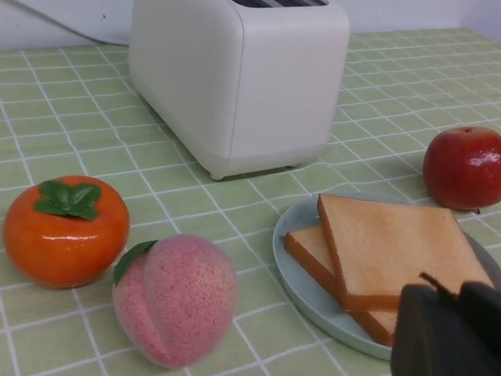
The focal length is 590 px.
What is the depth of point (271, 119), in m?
0.520
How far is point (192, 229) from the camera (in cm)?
48.1
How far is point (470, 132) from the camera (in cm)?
54.3
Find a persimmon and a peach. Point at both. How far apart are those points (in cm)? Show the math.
Persimmon: pixel (65, 229), depth: about 37.6 cm
Peach: pixel (176, 300), depth: about 33.7 cm
Offset in the image plane: about 8.2 cm
Depth offset = 37.6 - 33.7 = 3.9 cm
Distance = sqrt(offset in the image plane^2 + depth offset^2) = sqrt(8.2^2 + 3.9^2) = 9.1 cm
